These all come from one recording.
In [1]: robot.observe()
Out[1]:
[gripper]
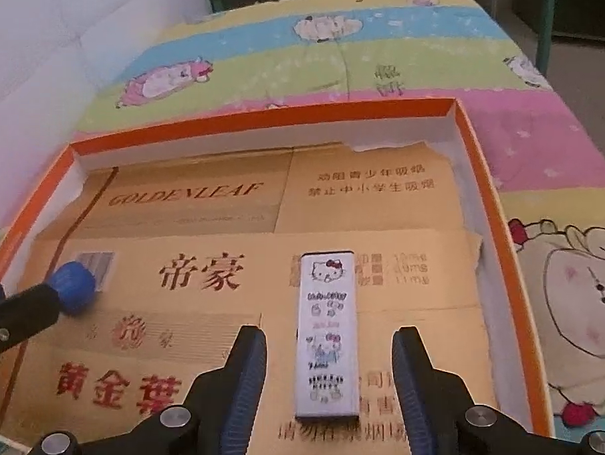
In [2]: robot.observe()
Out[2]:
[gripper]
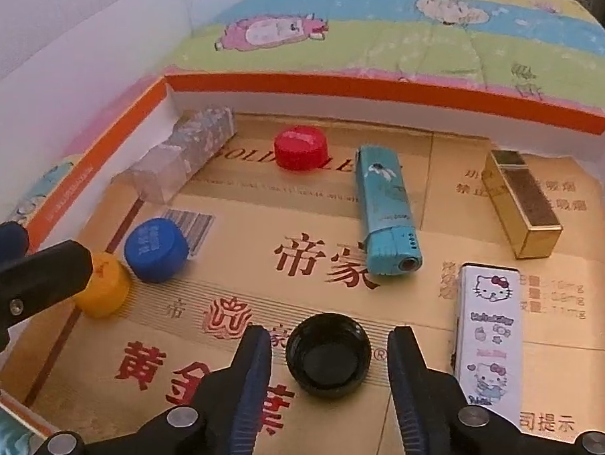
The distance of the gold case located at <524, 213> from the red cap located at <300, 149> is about 121mm.
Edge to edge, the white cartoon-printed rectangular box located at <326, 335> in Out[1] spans 26mm.
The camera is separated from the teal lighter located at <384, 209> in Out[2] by 179mm.
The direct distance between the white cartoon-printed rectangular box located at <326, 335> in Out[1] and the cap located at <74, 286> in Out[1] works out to 145mm.
